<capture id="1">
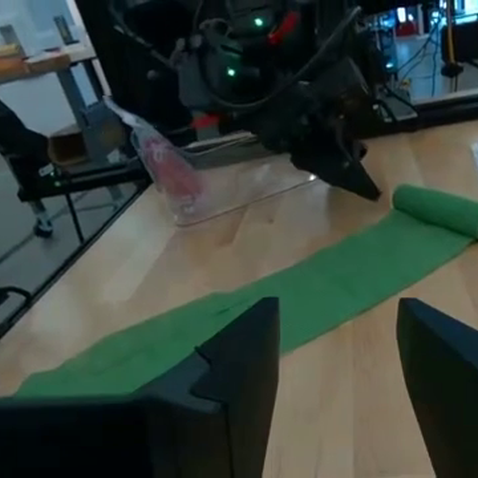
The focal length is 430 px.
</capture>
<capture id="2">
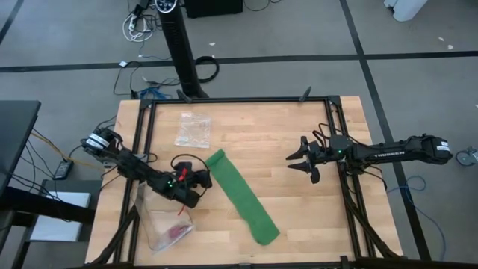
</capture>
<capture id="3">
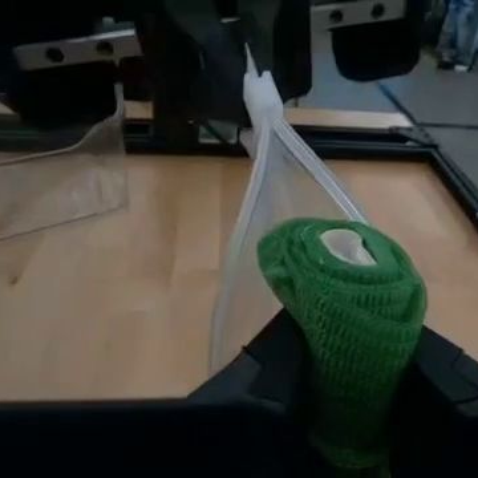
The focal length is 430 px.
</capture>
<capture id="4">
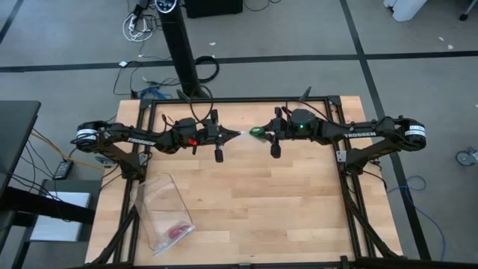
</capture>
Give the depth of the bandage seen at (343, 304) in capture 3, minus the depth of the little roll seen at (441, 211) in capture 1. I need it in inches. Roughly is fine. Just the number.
-12
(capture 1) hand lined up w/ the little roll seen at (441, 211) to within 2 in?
No.
